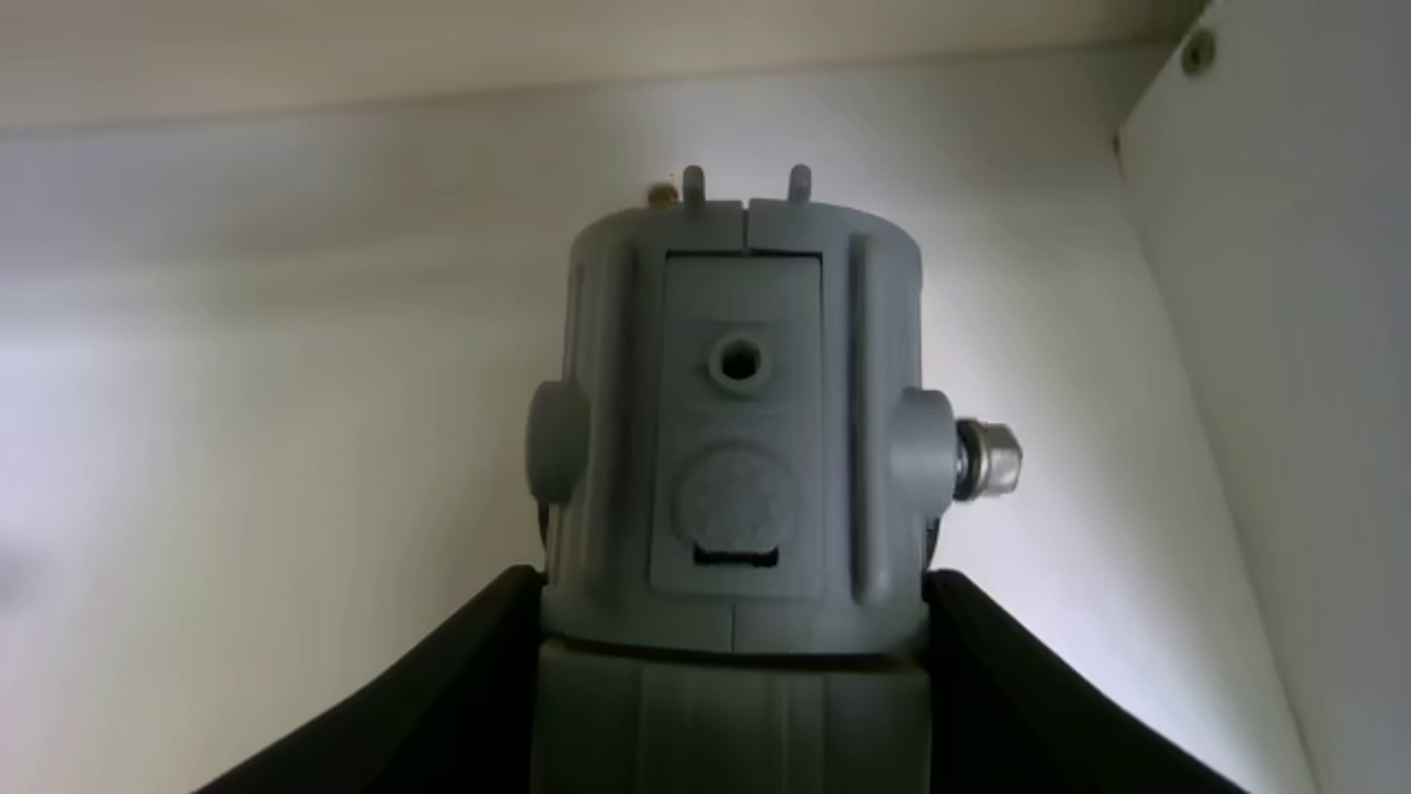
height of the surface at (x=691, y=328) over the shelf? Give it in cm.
6.4cm
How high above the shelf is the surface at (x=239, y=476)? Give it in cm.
0.0cm
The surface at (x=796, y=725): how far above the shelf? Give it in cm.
5.8cm
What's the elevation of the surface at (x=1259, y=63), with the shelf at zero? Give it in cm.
3.7cm
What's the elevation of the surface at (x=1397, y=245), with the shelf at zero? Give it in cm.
4.6cm
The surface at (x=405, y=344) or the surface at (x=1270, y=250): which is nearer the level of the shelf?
The surface at (x=405, y=344)
